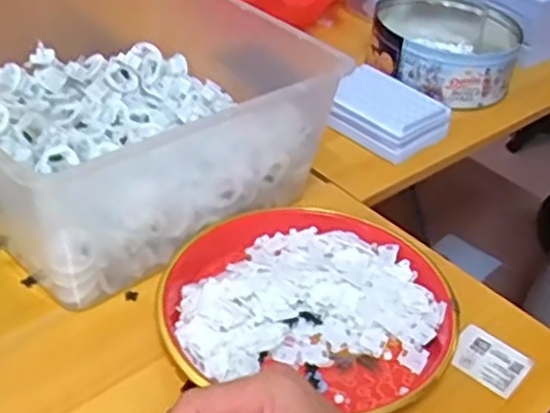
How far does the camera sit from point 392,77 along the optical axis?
79.2 centimetres

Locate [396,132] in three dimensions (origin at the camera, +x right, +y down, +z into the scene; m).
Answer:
(0.123, -0.074, 0.710)

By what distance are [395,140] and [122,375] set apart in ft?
1.163

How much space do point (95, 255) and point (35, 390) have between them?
0.097 m

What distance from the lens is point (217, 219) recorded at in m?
0.593

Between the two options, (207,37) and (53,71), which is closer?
(53,71)

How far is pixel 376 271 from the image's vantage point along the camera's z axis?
0.569 meters

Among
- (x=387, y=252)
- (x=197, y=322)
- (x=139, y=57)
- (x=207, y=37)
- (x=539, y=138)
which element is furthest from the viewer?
(x=539, y=138)

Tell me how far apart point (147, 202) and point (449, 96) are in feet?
1.332

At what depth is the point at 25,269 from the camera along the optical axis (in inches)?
22.45

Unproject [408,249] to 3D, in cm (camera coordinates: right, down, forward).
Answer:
(11.0, 3.5, 58.3)

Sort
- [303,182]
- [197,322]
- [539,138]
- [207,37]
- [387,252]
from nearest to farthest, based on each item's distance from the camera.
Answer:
[197,322]
[387,252]
[303,182]
[207,37]
[539,138]

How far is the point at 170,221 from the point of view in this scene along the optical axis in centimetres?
56.0

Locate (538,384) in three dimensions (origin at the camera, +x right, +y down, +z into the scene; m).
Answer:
(0.194, 0.131, 0.511)

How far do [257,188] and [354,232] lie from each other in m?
0.090

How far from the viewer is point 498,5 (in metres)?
0.876

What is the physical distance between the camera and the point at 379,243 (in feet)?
1.967

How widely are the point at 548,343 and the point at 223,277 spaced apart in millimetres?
259

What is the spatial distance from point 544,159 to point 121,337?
3.952 feet

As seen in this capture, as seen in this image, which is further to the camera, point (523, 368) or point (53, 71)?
point (53, 71)

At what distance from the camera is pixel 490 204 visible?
1.471 m

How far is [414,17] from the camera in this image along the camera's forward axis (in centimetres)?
91.5

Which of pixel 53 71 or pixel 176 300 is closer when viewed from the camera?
pixel 176 300
